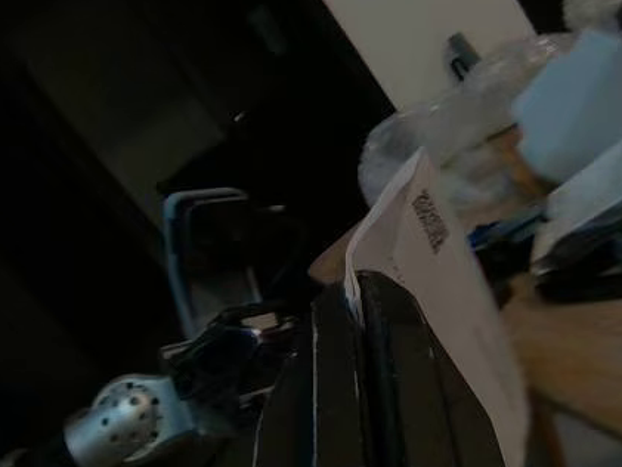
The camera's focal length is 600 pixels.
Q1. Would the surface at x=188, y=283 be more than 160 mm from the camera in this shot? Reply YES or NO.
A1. YES.

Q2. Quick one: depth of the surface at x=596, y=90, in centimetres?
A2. ~40.5 cm.

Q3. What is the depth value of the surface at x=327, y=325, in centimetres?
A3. ~9.0 cm.

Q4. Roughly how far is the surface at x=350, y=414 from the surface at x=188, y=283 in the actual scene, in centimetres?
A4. ~24.9 cm.

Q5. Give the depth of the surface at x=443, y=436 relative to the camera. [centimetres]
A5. ~7.1 cm.

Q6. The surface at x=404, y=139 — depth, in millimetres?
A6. ~613 mm.

